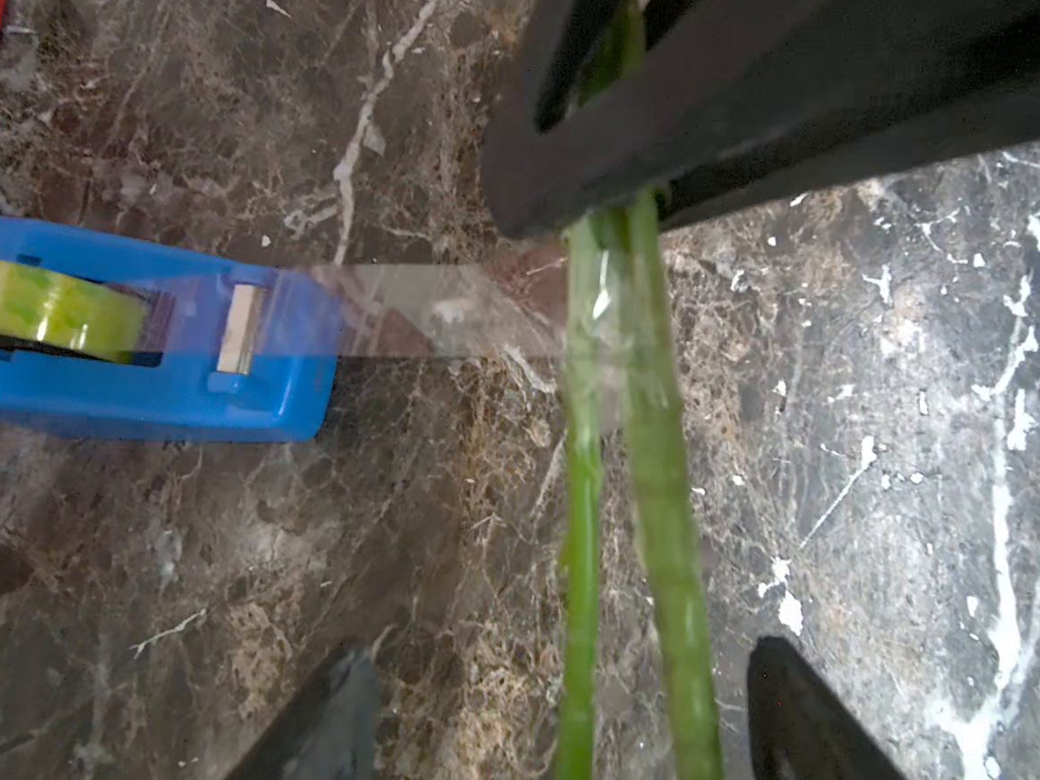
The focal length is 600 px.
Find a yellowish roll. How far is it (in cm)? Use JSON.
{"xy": [11, 300], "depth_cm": 15.9}
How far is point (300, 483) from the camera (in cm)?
20.5
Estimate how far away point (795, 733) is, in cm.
7.2
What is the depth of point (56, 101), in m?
0.25
